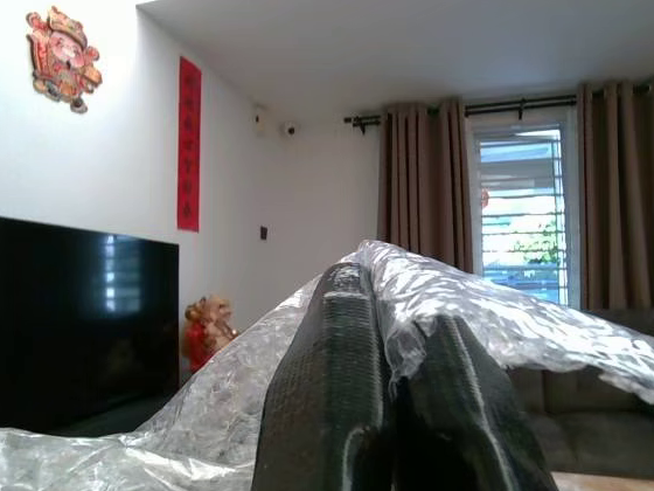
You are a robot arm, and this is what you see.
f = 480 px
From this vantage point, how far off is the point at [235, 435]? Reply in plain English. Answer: 0.098 m, roughly.
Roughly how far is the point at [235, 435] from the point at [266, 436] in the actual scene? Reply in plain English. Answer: ~0.040 m
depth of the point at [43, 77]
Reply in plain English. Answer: Roughly 1.338 m.
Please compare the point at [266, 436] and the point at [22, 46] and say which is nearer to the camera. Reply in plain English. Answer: The point at [266, 436] is the nearer one.
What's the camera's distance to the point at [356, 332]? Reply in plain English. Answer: Looks like 0.066 m.
